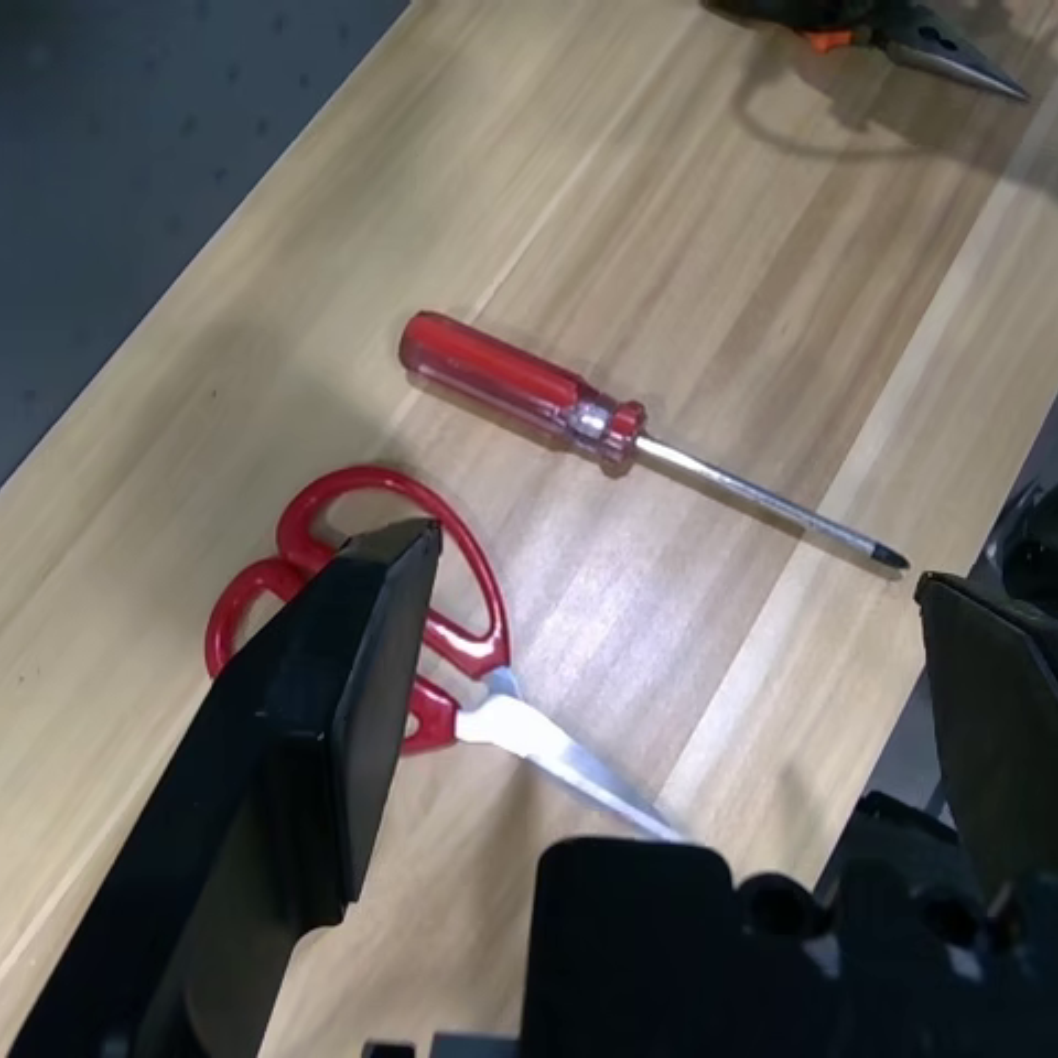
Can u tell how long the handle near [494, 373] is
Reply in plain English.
Approximately 3.4 in.
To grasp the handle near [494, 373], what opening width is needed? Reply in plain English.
Probably around 0.8 in.
